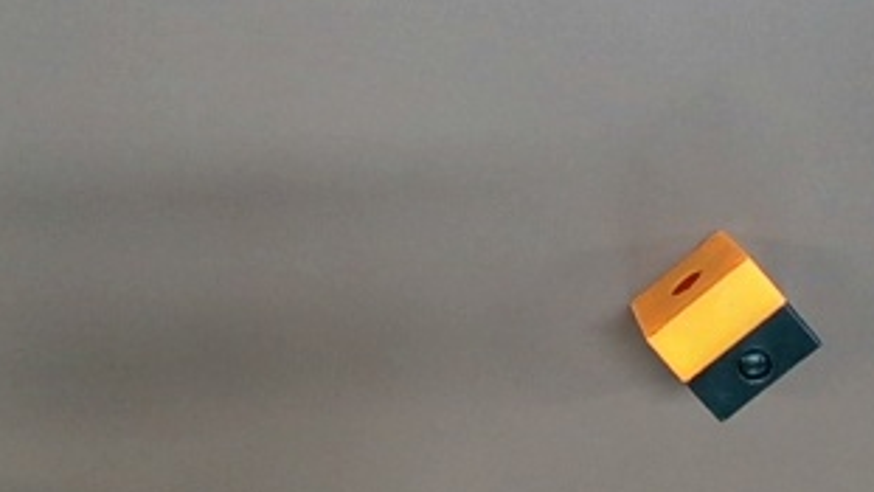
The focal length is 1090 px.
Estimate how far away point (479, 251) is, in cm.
65.8
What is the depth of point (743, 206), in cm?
64.4
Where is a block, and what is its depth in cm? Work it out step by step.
Location: (718, 321)
Edge pixels: (672, 267), (769, 383)
Apparent span = sqrt((769 - 672)^2 + (383 - 267)^2) = 151 px
True span ≈ 8.7 cm
Depth = focal length * true span / apparent span = 1090 * 8.7 / 151 = 62.8 cm
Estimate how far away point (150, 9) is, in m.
0.638
